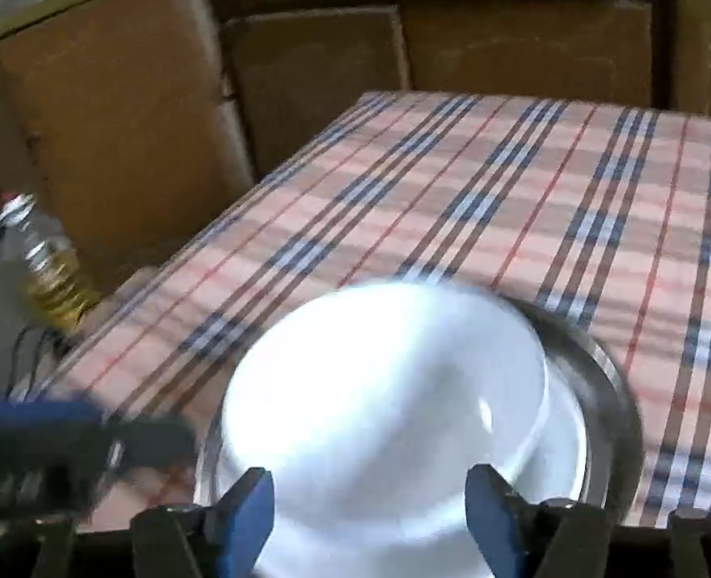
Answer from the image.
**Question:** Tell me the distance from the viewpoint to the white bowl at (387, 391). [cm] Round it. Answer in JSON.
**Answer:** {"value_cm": 28}

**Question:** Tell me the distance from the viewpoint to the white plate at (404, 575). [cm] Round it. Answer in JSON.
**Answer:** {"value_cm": 19}

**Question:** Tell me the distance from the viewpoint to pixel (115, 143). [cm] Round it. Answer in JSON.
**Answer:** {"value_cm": 109}

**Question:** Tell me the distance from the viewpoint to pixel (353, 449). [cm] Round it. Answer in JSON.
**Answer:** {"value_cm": 27}

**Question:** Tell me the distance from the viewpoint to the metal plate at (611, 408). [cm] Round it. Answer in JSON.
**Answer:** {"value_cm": 26}

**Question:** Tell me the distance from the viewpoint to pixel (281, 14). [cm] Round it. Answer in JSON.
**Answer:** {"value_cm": 93}

